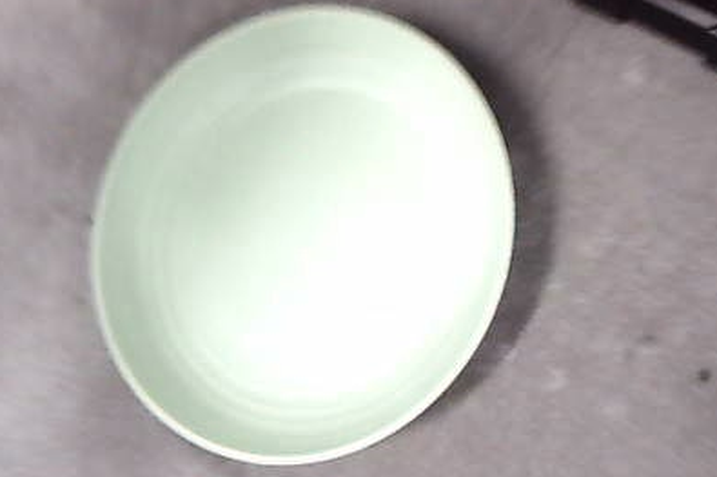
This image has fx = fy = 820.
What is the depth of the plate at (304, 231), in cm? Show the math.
Physical size ≈ 19.6 cm
Edge pixels: (302, 8), (302, 461)
Size in the image = 461 - 8 = 453 px
Depth = focal length · physical size / size in the image = 820 · 19.6 / 453 = 35.5 cm
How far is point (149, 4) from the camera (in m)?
0.419
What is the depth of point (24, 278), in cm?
43.2
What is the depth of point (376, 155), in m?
0.365
